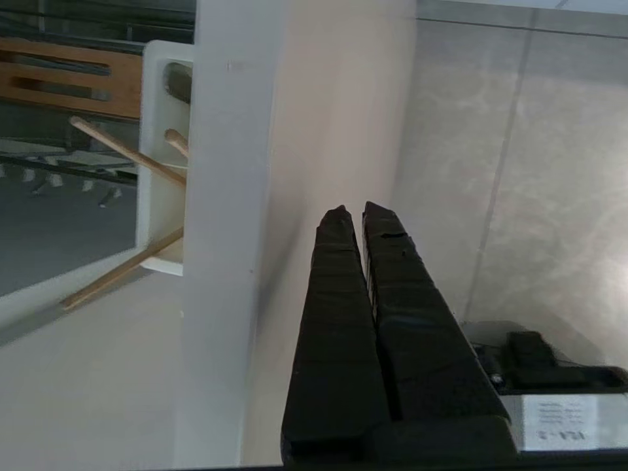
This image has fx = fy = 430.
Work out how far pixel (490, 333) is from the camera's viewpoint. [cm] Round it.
86 cm.
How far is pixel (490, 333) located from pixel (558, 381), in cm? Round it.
24 cm.
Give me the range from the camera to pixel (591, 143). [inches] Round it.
29 in.
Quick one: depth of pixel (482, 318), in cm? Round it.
86 cm.
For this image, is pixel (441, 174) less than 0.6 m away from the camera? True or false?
False.
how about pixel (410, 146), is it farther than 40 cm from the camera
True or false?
True.
